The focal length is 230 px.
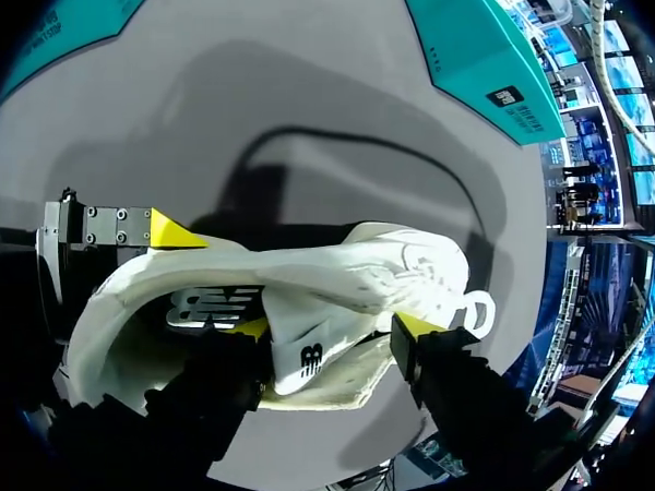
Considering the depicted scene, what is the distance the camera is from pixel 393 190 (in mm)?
218

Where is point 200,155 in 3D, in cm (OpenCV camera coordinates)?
(-9.8, -6.7, 14.7)

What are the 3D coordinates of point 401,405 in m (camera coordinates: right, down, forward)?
(0.097, 0.221, 0.249)

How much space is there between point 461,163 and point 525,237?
0.312 meters

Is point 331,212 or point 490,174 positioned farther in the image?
point 490,174

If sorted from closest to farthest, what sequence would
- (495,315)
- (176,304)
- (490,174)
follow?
(176,304), (490,174), (495,315)

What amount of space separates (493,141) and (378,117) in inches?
11.05

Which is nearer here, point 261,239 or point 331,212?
point 261,239

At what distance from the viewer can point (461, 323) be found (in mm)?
281

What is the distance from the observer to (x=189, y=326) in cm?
11.8

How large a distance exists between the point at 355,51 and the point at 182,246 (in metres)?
0.257

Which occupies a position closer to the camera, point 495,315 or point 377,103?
point 377,103

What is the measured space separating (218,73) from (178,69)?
4.1 cm

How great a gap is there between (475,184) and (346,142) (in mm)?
218

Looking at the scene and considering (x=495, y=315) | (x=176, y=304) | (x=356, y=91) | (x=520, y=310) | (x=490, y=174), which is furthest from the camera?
(x=520, y=310)

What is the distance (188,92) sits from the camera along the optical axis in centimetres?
13.4

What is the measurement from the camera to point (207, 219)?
6.08 inches

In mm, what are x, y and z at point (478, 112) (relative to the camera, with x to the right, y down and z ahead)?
(261, -227, 287)

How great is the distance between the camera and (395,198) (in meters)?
0.219

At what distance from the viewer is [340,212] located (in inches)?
7.72

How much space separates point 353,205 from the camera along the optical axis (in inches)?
7.90

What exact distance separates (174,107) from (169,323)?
16.2 cm

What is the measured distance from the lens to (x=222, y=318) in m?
0.127
